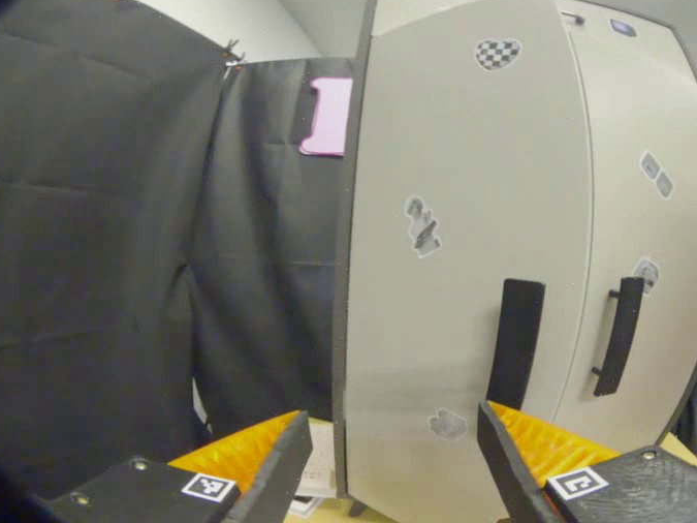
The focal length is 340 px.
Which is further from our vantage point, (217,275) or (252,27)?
(252,27)

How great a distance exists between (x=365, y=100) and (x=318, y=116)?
0.682m

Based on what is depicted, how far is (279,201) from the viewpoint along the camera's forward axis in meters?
0.976

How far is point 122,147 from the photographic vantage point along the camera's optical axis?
0.715 meters

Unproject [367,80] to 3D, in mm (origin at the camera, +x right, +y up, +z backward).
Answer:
(18, 270, -374)

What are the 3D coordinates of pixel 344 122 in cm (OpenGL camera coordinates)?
(-2.2, 49.8, -96.3)

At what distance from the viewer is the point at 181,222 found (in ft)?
3.114

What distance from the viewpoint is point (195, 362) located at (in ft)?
3.172

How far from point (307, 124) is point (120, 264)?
74.5cm

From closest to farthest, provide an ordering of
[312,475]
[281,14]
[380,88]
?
[380,88]
[312,475]
[281,14]

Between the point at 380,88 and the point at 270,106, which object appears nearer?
the point at 380,88

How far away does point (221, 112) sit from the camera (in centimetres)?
102.5

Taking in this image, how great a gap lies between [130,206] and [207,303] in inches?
16.19

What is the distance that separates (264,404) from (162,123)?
3.459 feet

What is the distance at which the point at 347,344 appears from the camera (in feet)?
1.303

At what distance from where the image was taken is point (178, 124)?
0.892 m

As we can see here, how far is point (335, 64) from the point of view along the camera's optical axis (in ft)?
3.235

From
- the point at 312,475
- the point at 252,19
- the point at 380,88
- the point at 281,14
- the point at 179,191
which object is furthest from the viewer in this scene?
the point at 281,14

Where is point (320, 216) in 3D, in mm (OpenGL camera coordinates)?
(-84, 149, -961)

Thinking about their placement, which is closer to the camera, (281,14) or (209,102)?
(209,102)

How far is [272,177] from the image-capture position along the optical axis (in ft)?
3.226

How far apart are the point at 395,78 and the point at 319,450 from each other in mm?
902

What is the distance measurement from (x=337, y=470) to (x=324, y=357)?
1.668 ft
